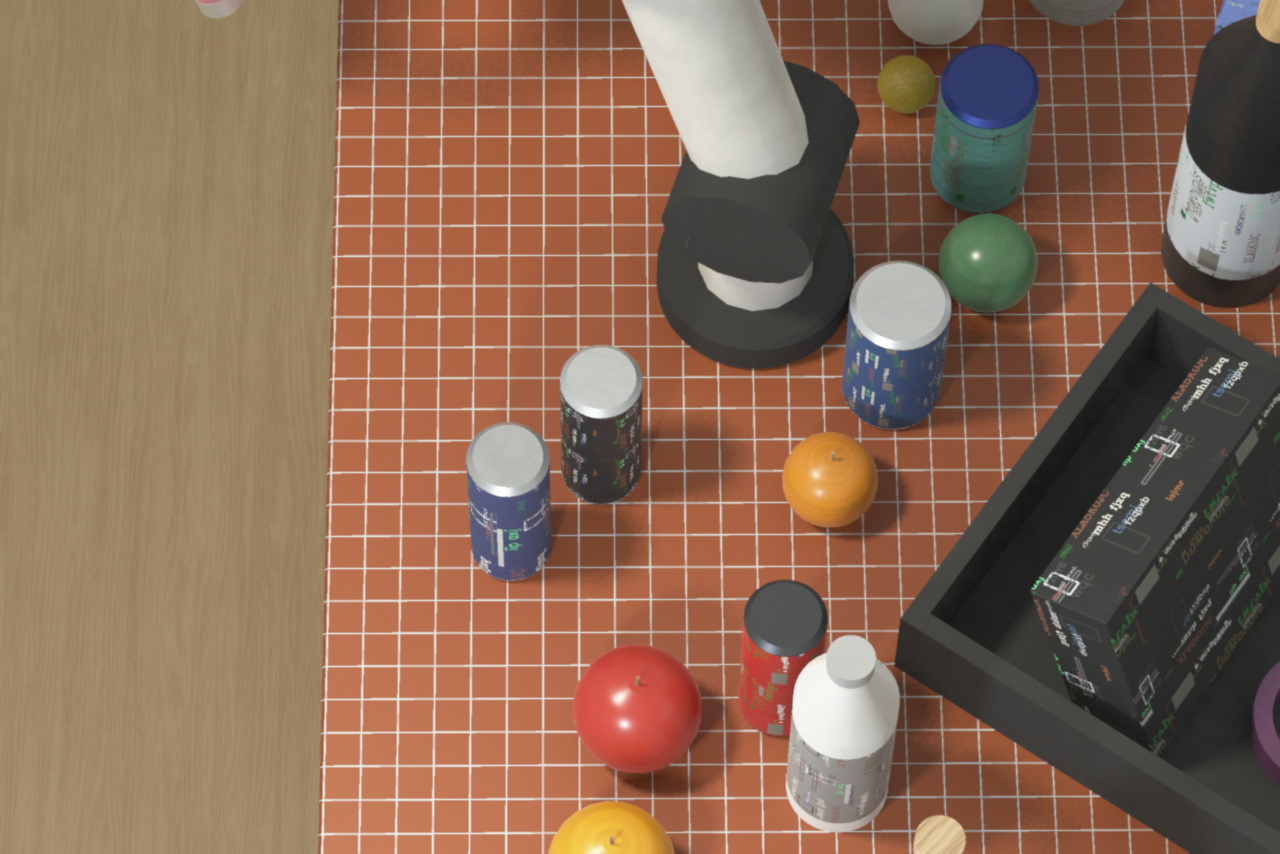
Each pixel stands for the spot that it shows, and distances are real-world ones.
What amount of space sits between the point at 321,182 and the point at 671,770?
135.4 centimetres

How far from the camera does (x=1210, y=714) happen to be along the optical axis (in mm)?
3096

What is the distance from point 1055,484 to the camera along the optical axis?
3171 mm

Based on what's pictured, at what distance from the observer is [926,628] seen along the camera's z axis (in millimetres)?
3043

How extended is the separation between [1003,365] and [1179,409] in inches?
8.32

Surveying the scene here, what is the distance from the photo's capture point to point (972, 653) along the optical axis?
9.959 ft

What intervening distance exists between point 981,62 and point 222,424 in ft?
3.976

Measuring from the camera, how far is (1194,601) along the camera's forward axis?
3027 mm

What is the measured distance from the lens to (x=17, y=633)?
13.497 ft

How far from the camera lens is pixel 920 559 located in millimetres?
3148

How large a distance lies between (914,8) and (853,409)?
0.968 ft

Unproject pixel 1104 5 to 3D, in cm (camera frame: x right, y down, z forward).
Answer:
(32.4, -29.4, 332.1)

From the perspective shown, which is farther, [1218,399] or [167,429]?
[167,429]

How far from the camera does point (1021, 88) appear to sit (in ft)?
10.405

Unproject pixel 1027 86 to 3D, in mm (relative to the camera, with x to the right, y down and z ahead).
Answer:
(258, -227, 3172)

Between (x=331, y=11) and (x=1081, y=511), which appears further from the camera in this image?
(x=331, y=11)
